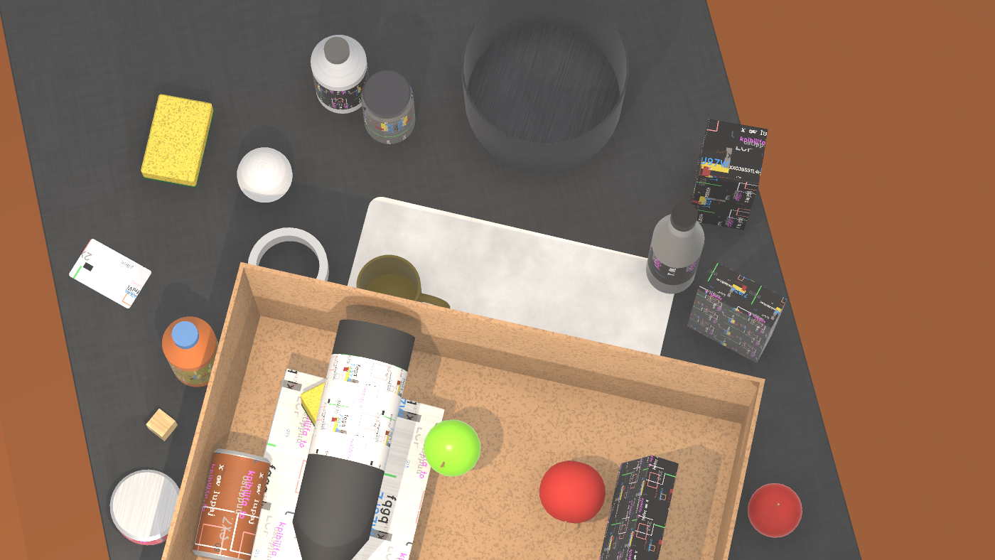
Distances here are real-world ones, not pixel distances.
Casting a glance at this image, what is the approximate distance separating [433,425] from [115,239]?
0.460 meters

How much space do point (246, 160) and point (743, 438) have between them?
681mm

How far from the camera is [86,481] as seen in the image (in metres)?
3.895

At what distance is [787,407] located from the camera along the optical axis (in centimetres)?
309.3

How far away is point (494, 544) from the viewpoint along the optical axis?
3.045 meters

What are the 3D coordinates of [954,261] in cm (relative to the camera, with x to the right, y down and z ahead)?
(70.2, -2.8, 398.9)

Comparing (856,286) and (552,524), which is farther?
(856,286)

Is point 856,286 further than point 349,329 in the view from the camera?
Yes

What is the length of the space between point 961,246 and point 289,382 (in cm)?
137.9

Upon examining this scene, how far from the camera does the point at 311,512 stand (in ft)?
9.388

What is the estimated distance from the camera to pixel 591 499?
9.816 feet

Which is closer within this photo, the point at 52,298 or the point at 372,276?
the point at 372,276

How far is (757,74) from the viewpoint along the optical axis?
13.350 ft

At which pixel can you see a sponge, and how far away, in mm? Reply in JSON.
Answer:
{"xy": [177, 141], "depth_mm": 3150}

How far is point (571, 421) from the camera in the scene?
3084 millimetres

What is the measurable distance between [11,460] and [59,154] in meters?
0.865

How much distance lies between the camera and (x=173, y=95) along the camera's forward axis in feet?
10.482

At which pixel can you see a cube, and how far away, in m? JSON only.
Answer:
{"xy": [161, 424], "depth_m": 3.060}

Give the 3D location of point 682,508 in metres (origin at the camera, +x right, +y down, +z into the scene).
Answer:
(0.218, 0.269, 3.057)
